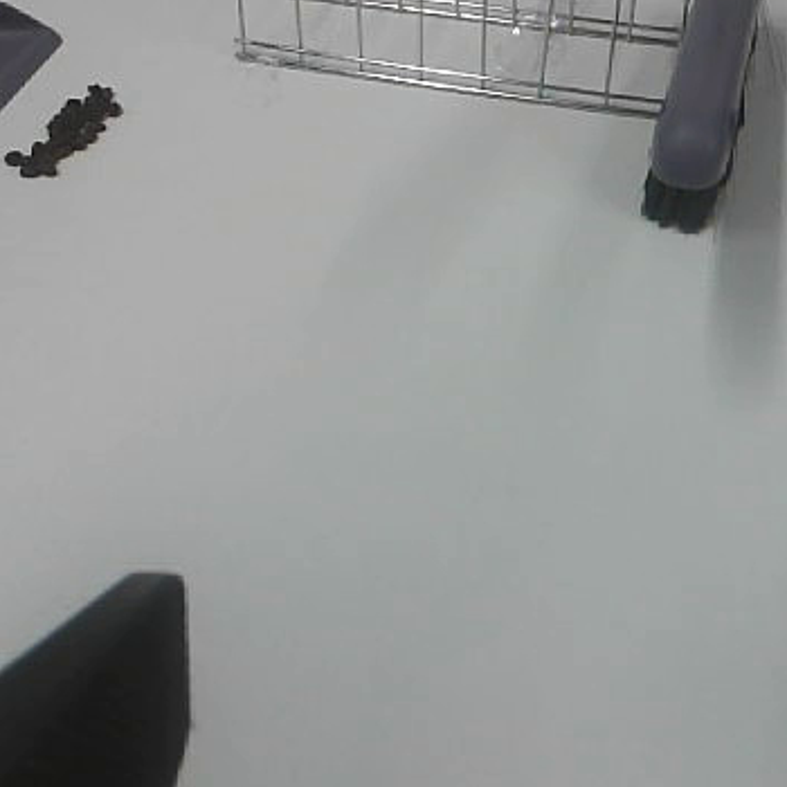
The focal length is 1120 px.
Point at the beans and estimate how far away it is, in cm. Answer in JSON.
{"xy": [66, 131], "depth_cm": 60.0}
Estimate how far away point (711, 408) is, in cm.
47.6
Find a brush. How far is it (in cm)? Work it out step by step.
Pixel: (704, 59)
Edge pixels: (677, 54), (745, 70)
Size in the image = √((745 − 677)² + (70 − 54)²) = 70 px
Actual size ≈ 3.2 cm
Depth = focal length × actual size ÷ size in the image = 1120 × 3.2 ÷ 70 = 51.2 cm
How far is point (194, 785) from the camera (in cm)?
36.1
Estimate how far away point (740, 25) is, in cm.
53.9
